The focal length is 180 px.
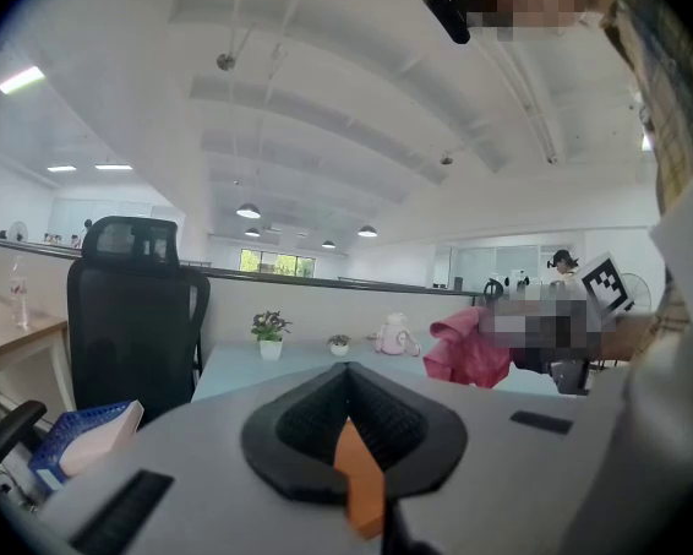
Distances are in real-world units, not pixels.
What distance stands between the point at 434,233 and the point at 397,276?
60.72 inches

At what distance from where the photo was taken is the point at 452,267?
4575 millimetres

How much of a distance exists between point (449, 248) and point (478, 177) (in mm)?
1933

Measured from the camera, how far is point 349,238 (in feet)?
18.849

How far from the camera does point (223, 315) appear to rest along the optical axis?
58.2 centimetres

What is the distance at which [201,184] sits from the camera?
3590 millimetres

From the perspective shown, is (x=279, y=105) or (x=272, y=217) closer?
(x=279, y=105)

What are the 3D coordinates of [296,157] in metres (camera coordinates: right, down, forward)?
(-1.057, -2.557, 3.414)

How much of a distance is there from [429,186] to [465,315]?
4847mm

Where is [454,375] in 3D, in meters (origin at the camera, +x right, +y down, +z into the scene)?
(0.156, 0.143, 0.229)

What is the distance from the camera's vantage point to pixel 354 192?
451.0 centimetres

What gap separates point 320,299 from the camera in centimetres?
75.0

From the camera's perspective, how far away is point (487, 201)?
9.772 feet

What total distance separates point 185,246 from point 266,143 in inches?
130.30

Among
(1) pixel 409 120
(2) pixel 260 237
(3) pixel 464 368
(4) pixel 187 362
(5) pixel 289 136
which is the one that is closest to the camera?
(3) pixel 464 368

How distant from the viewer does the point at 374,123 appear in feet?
8.289

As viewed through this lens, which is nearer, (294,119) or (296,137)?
(294,119)

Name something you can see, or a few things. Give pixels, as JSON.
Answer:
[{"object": "black chair", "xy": [137, 309]}]
